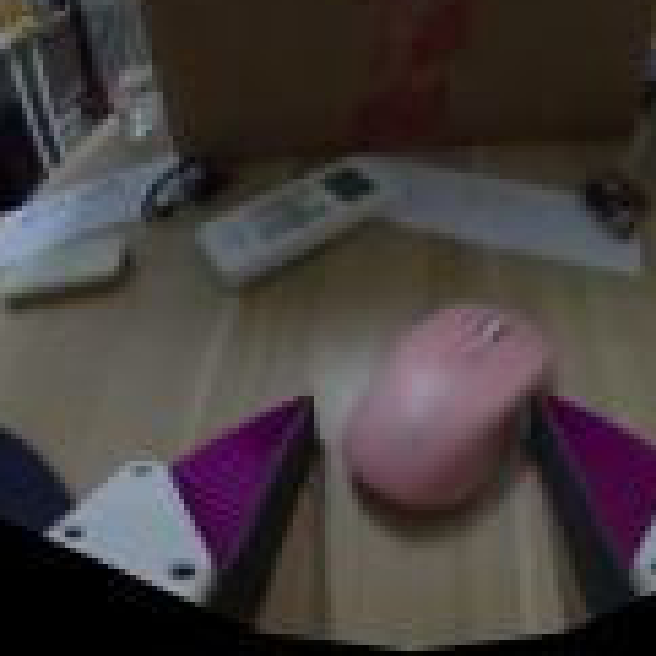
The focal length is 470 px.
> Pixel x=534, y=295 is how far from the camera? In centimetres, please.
24.8 cm.
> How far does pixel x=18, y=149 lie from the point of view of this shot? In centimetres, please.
172.3 cm.
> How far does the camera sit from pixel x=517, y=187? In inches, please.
12.3 in.
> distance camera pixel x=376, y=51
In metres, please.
0.295 m.
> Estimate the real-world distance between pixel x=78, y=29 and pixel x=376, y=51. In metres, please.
2.434 m.
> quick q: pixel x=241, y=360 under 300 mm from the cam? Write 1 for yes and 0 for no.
1
